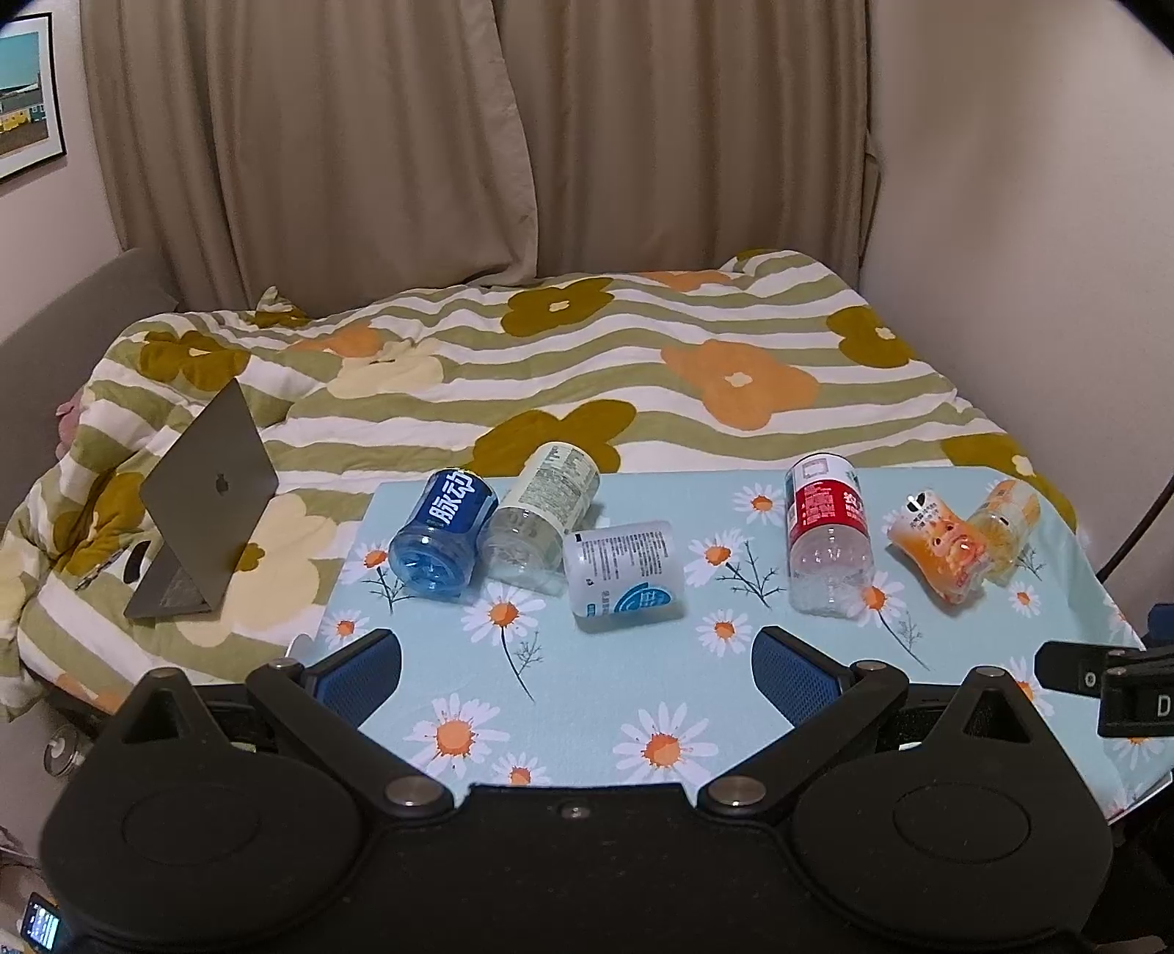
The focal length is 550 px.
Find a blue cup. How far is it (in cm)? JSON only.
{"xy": [442, 530], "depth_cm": 38.5}
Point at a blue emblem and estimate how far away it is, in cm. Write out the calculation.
Position in the image: (645, 597)
Edges: (619, 600), (666, 591)
Size in the image = √((666 − 619)² + (600 − 591)²) = 48 px
Real size ≈ 3.3 cm
Depth = focal length × real size / size in the image = 550 × 3.3 / 48 = 37.8 cm
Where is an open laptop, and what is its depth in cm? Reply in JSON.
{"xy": [202, 500], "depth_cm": 61.7}
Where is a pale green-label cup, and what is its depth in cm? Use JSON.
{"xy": [545, 514], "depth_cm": 39.0}
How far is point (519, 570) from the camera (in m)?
0.413
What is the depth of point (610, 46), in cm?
100.2
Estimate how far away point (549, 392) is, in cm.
94.8
